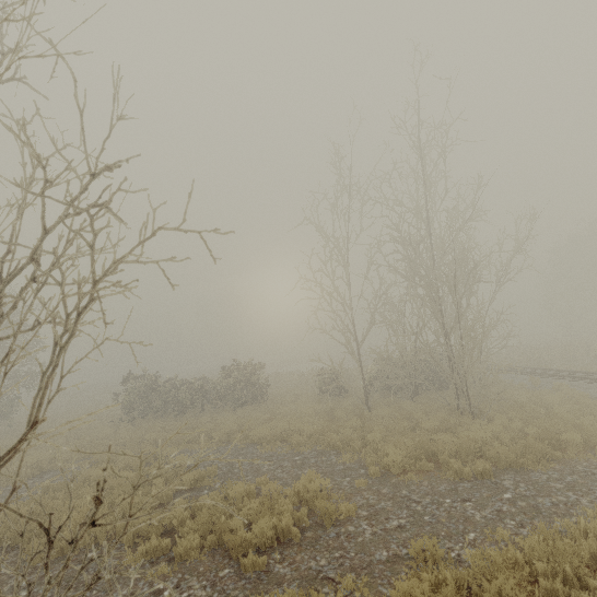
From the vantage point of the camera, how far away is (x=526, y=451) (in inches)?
415

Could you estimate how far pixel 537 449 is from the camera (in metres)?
10.3

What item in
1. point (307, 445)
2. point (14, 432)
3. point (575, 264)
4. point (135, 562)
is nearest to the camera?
point (135, 562)

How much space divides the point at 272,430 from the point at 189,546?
8.58m

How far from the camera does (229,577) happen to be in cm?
664

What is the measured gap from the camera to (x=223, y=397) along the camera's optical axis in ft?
81.8

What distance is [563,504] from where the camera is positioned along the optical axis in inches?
312

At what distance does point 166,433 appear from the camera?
61.0 ft

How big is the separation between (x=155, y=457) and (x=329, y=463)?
8025 millimetres

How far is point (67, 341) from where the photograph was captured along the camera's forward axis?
11.2ft

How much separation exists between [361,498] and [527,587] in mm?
4777

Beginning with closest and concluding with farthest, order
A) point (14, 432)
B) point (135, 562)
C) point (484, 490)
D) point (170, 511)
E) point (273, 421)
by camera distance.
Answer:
point (135, 562), point (484, 490), point (170, 511), point (273, 421), point (14, 432)

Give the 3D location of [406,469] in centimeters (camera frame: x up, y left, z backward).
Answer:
(-540, -337, -1096)

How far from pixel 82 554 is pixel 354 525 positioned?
20.7ft

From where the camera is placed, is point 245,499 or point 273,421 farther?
point 273,421

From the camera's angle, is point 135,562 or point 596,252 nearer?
point 135,562

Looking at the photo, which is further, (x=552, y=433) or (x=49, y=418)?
(x=49, y=418)

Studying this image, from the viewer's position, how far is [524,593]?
16.5 feet

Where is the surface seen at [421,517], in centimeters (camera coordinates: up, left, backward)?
(-506, -282, -803)

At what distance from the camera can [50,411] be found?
3466 cm

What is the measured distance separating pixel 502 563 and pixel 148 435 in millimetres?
16514

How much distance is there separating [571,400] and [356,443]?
10608 millimetres
